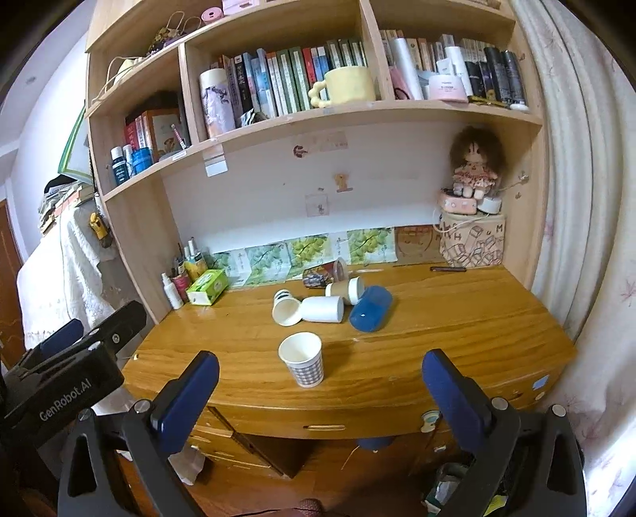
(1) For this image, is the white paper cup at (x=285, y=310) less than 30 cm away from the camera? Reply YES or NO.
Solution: NO
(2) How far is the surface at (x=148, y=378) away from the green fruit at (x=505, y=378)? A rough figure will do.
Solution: There isn't a green fruit in this view.
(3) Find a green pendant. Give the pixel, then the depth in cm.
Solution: The camera can't see the green pendant from here.
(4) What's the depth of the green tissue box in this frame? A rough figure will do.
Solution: The depth is 71 cm.
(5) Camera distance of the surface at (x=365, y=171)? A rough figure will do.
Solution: I'd estimate 68 cm.
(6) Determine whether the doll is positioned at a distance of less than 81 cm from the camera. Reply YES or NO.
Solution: YES
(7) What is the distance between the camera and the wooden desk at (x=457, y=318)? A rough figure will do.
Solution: I'd estimate 49 cm.
